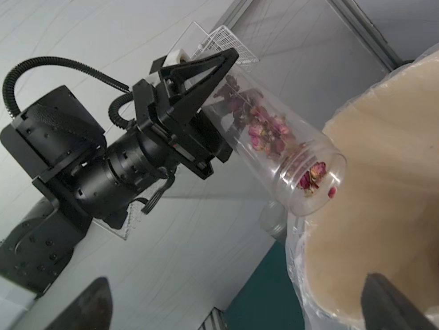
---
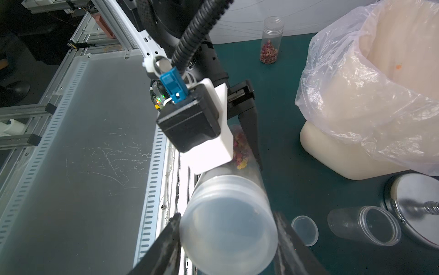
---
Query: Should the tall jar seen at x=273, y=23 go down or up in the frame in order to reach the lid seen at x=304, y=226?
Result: down
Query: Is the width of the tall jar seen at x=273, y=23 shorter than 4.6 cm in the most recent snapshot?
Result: No.
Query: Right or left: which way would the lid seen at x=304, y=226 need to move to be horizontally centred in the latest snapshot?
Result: left
